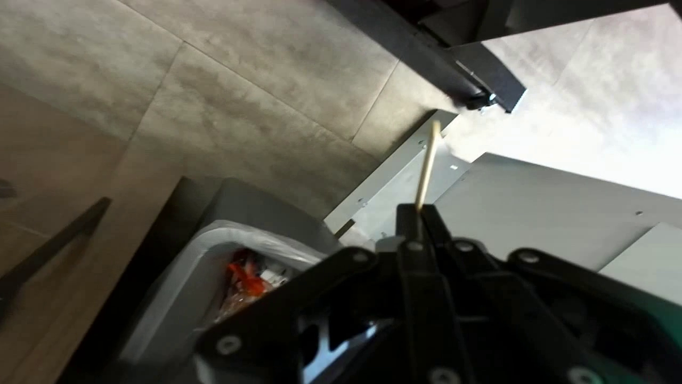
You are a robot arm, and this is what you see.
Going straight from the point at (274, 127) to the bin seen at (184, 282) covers 0.57 m.
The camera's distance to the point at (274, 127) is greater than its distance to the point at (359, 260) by 0.84 m.
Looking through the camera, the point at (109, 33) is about 0.82 m away.
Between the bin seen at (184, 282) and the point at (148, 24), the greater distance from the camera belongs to the point at (148, 24).
